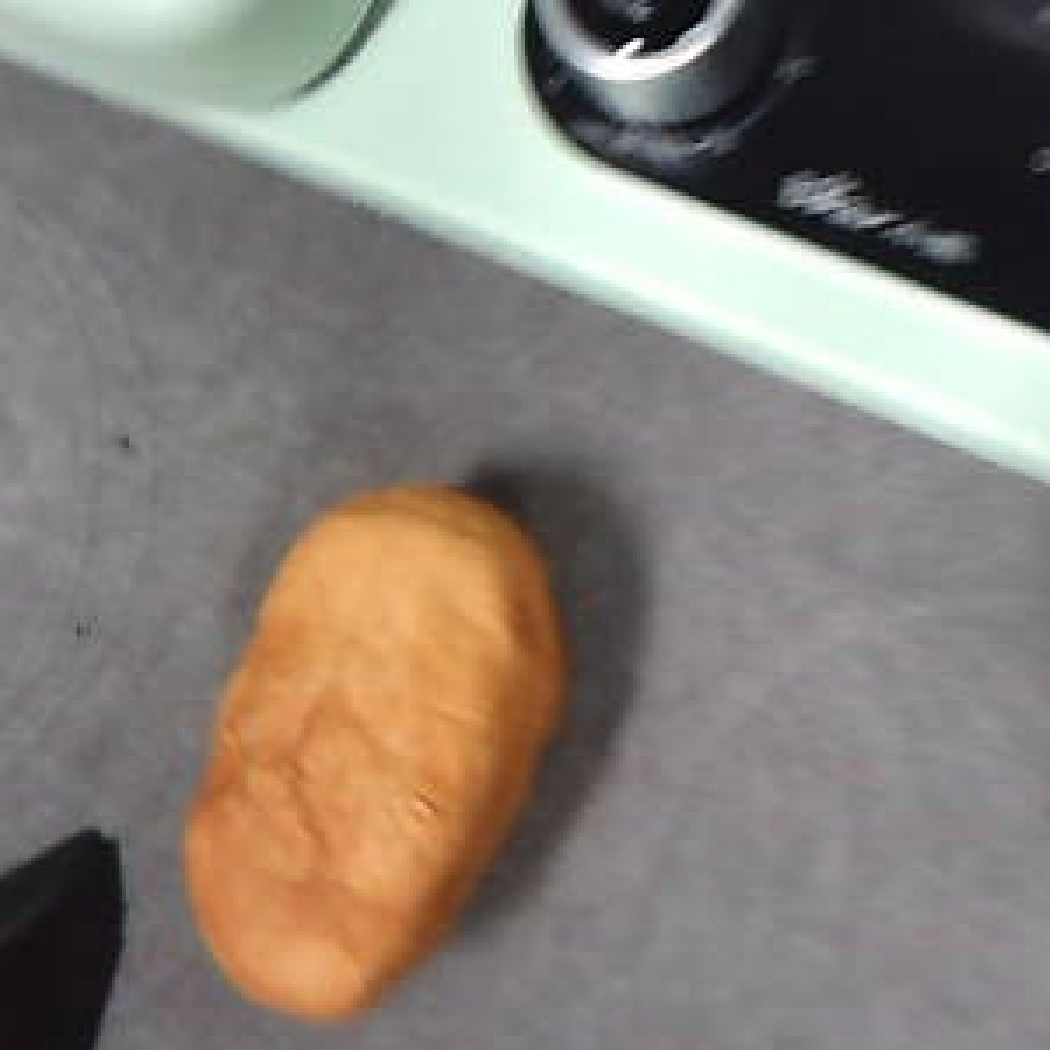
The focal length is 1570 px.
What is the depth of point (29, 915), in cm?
10.6
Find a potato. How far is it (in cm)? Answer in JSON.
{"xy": [379, 747], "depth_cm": 26.4}
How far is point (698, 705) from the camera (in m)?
0.297
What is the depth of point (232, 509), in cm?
32.6
